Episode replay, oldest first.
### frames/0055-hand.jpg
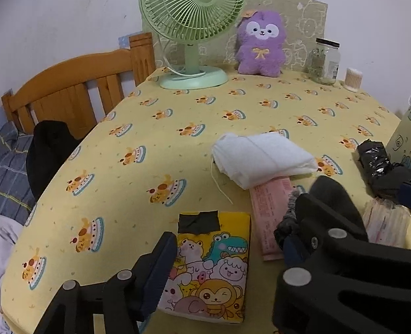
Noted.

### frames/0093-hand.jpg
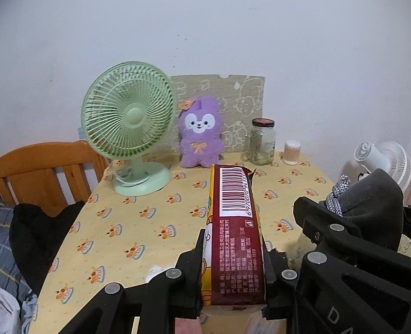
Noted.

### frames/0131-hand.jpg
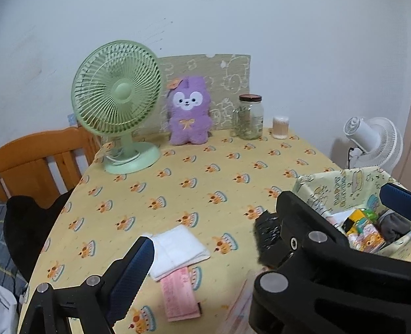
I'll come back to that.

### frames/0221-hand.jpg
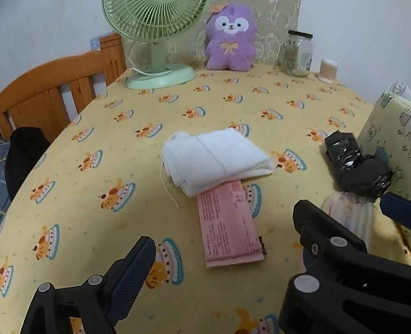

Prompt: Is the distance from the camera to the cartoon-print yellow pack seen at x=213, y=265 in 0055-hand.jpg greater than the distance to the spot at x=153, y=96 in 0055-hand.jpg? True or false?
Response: false

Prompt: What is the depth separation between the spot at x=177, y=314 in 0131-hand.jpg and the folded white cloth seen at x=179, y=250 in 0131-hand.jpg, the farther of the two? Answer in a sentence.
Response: The folded white cloth seen at x=179, y=250 in 0131-hand.jpg sits deeper in the scene than the spot at x=177, y=314 in 0131-hand.jpg, by 6.5 centimeters.

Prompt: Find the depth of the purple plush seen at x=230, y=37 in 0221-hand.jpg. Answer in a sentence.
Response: Relative to the camera, the purple plush seen at x=230, y=37 in 0221-hand.jpg sits at a depth of 45.7 centimeters.

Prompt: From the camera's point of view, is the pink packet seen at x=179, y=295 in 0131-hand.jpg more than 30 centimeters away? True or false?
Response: false

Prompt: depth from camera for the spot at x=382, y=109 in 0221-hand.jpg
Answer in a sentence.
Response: The spot at x=382, y=109 in 0221-hand.jpg lies at roughly 15.1 centimeters from the camera.

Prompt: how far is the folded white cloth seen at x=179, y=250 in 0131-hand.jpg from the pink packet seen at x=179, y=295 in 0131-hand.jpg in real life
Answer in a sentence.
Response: The real-world distance between the pink packet seen at x=179, y=295 in 0131-hand.jpg and the folded white cloth seen at x=179, y=250 in 0131-hand.jpg is approximately 6.1 centimeters.

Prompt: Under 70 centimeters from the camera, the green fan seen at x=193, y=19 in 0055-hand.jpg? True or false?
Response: true

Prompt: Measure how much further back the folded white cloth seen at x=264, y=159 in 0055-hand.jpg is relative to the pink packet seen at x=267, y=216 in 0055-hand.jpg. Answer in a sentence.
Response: Along the viewing axis, the folded white cloth seen at x=264, y=159 in 0055-hand.jpg lies beyond the pink packet seen at x=267, y=216 in 0055-hand.jpg by 2.4 centimeters.

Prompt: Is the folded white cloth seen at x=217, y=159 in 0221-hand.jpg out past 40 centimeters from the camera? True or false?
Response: false

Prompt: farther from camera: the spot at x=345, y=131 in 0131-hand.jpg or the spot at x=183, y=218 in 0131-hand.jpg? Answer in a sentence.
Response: Of the spot at x=345, y=131 in 0131-hand.jpg and the spot at x=183, y=218 in 0131-hand.jpg, the more distant from the viewpoint is the spot at x=345, y=131 in 0131-hand.jpg.

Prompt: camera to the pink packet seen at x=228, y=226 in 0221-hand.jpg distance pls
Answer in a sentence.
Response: The distance from the camera to the pink packet seen at x=228, y=226 in 0221-hand.jpg comes out to 14.0 centimeters.

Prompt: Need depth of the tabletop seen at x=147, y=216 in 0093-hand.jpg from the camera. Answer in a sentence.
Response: The z-distance from the camera to the tabletop seen at x=147, y=216 in 0093-hand.jpg is 42.8 centimeters.

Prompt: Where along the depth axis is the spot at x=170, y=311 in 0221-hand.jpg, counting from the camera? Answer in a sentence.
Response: The distance from the camera to the spot at x=170, y=311 in 0221-hand.jpg comes out to 10.2 centimeters.

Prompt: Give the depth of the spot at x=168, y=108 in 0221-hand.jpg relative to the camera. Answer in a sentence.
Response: The spot at x=168, y=108 in 0221-hand.jpg has a depth from the camera of 32.0 centimeters.

